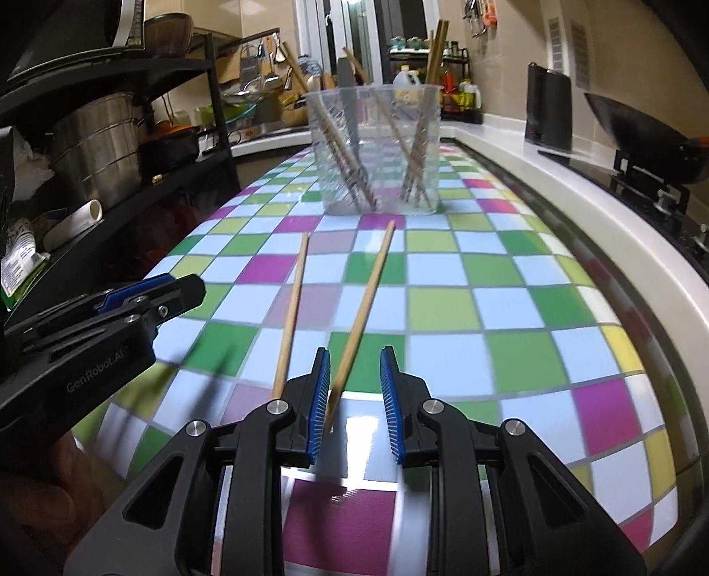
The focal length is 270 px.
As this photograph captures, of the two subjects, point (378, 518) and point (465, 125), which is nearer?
point (378, 518)

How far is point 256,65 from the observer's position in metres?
1.024

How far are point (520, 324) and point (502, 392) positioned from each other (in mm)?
57

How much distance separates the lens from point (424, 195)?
0.294 meters

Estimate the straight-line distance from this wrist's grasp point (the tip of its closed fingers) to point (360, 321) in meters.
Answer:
0.049

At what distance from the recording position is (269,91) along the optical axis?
3.507 feet

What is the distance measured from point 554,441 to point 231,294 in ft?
0.828

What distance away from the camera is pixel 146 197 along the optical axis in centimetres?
49.8

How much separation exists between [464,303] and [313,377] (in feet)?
0.420

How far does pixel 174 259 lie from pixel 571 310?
0.403 m

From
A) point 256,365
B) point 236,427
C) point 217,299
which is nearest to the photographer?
point 236,427

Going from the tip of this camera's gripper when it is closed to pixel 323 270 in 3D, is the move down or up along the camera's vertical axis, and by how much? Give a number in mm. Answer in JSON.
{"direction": "up", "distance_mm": 54}

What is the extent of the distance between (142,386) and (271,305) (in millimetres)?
121

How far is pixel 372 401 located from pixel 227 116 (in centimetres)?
141.7

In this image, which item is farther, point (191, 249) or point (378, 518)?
point (191, 249)

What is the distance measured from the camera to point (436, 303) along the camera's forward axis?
0.611 feet

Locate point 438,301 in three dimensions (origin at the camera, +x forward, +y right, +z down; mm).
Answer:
(187, 60, 8)

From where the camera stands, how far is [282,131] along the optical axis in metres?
1.209

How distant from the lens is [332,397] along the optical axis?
13.7 centimetres

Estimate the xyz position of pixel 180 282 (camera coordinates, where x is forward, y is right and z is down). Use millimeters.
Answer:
(123, -92, -4)

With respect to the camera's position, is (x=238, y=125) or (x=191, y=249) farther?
(x=238, y=125)

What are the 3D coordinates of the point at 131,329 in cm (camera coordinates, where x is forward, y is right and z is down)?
(6.8, -7.5, 1.3)

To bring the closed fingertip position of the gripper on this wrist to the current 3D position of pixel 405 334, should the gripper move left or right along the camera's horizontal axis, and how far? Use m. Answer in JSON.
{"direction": "right", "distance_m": 0.031}

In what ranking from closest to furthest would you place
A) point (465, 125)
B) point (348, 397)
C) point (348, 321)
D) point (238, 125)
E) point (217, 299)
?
point (348, 397) < point (348, 321) < point (217, 299) < point (465, 125) < point (238, 125)

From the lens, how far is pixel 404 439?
0.069 metres

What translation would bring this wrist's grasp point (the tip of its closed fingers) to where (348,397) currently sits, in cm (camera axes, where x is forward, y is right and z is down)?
(0.7, -0.4, 2.0)

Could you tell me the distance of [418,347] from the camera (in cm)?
15.8
